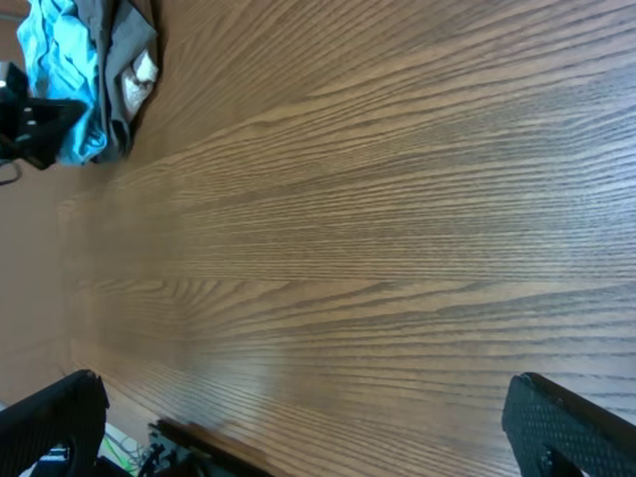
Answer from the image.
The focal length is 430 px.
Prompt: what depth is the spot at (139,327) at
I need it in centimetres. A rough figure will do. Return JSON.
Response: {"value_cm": 65}

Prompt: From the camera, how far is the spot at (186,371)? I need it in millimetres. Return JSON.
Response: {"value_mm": 557}

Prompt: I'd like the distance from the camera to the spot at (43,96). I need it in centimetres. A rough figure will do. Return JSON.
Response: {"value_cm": 60}

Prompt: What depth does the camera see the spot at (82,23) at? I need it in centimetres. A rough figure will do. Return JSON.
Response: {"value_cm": 54}

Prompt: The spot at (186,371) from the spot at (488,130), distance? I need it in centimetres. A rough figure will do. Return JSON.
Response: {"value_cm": 47}

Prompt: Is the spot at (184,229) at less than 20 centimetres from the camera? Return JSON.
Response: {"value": false}

